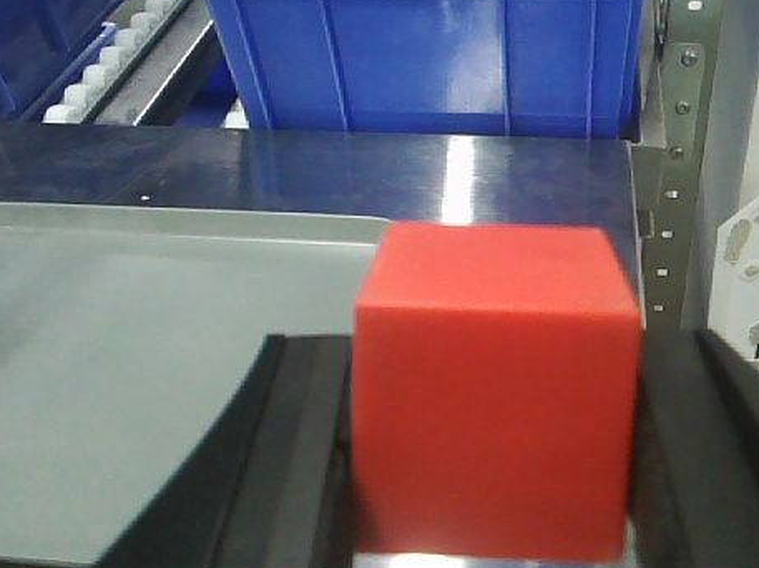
- How wide must the gripper open to fit around the red block? Tell me briefly.
- Somewhere near 3.3 centimetres.
- Need depth of the red block from the camera. Tell me briefly.
- 9.2 centimetres.
